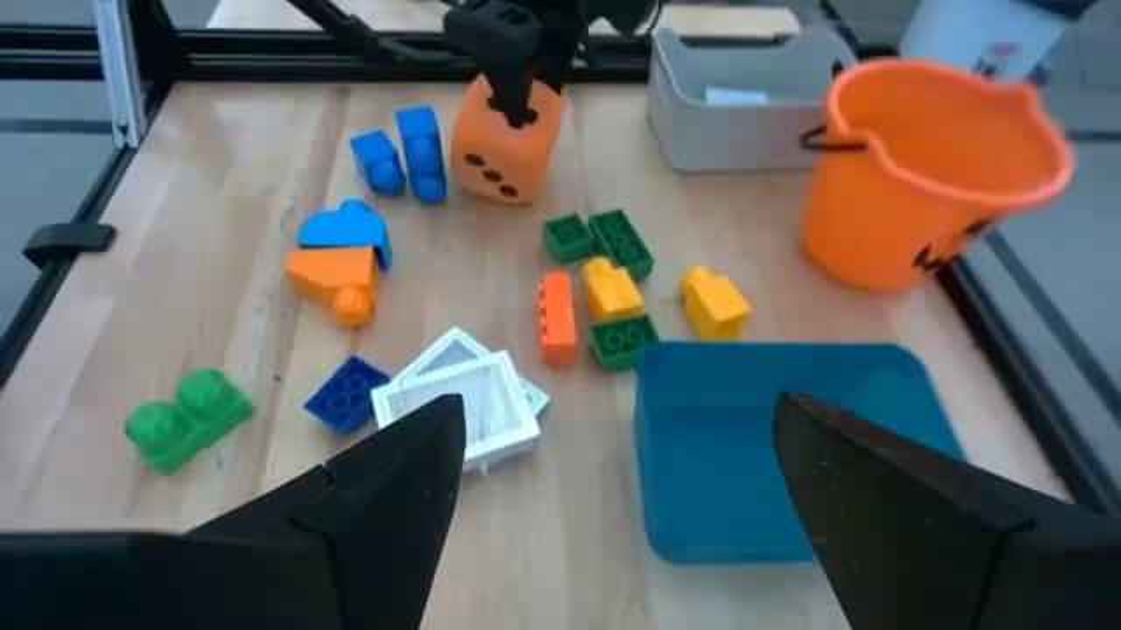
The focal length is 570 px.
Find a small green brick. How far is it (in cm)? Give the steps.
Location: (624, 335)
Edges: (596, 350), (658, 338)
Size in pixels = √((658 - 596)² + (350 - 338)²) = 63 px
Physical size ≈ 4.6 cm
Distance from the camera = focal length · physical size / size in pixels = 570 · 4.6 / 63 = 41.6 cm
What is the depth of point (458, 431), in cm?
9.9
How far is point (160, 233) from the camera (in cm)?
46.7
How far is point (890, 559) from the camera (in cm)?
7.3
